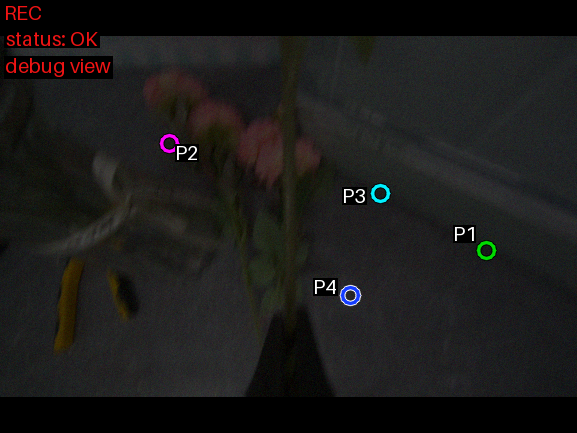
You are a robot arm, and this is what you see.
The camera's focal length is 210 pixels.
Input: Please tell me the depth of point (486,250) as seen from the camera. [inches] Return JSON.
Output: {"answer_in": 9.8}
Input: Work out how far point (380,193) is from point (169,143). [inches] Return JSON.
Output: {"answer_in": 12.8}
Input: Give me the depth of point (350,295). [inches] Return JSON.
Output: {"answer_in": 9.6}
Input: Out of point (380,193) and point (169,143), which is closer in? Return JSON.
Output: {"answer": "point (380,193)"}
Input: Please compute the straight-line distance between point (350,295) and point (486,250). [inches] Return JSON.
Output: {"answer_in": 6.6}
